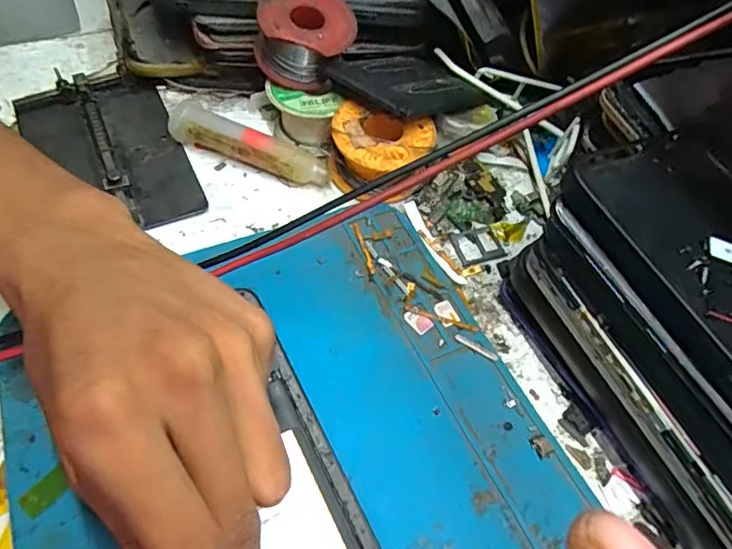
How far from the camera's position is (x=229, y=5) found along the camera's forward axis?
0.291 metres

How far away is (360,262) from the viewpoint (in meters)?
0.255

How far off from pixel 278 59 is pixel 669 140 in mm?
192

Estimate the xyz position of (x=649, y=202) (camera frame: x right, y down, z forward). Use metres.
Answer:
(0.105, -0.027, 0.200)

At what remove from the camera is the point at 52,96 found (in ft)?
0.950

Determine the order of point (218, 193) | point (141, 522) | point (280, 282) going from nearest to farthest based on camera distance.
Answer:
point (141, 522), point (280, 282), point (218, 193)

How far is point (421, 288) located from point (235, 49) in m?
0.177

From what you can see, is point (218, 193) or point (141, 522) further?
point (218, 193)

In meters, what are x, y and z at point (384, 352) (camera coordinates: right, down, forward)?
(0.008, 0.035, 0.231)

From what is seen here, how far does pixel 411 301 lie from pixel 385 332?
20mm

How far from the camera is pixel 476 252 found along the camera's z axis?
270mm

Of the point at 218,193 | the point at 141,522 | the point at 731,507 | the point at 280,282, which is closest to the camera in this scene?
the point at 141,522

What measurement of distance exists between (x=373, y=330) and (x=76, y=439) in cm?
14.2

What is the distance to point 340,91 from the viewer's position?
0.950ft

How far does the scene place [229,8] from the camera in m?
0.291

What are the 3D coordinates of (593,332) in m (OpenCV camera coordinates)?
(0.085, 0.022, 0.200)

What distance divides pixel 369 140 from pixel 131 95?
0.155 meters

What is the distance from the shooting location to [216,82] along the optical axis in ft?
1.030

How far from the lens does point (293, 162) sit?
0.883 ft

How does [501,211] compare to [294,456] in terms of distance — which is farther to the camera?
[501,211]

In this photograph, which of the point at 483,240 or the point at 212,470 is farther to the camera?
the point at 483,240

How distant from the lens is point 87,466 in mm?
112

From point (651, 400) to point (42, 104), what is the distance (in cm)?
33.7
